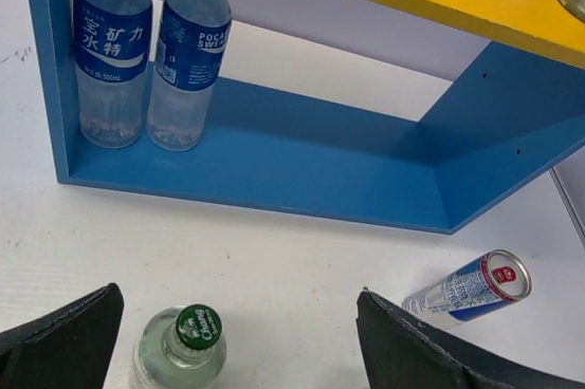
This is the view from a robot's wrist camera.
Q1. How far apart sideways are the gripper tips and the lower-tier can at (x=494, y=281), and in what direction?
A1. right by 22.5 centimeters

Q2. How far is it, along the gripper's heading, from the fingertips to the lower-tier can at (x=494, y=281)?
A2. approximately 14.0 centimeters

